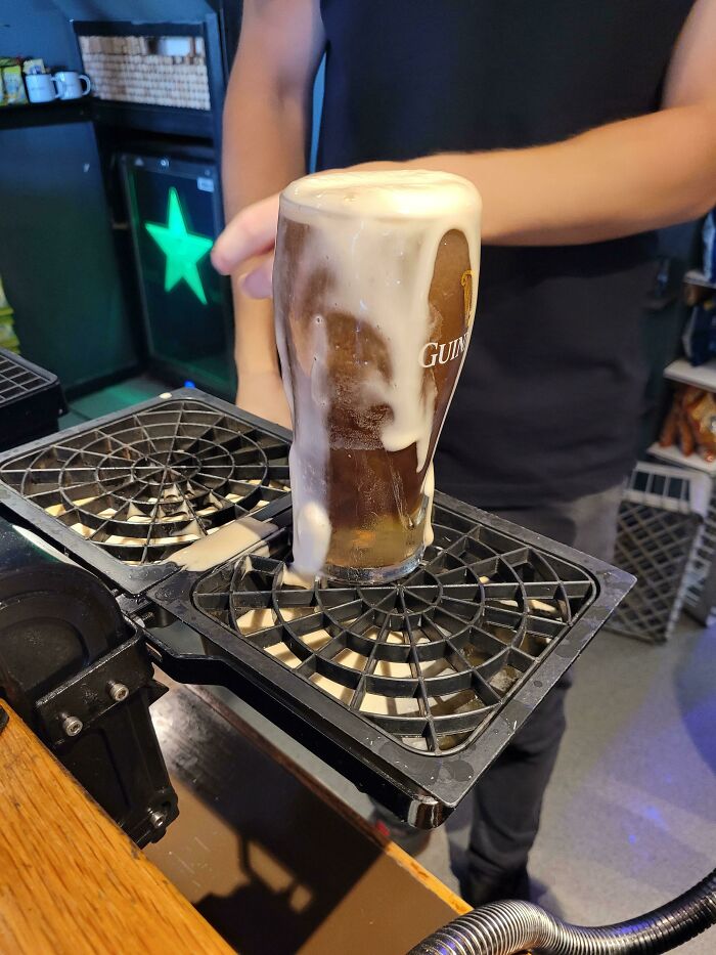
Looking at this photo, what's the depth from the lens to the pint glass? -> 35.6 centimeters.
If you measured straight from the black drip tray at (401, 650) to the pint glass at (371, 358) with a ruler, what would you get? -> 11.7 centimeters.
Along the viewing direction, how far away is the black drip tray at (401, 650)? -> 36.7 centimeters.
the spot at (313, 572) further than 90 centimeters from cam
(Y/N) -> N.
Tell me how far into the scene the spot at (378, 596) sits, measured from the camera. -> 39.3 centimeters.
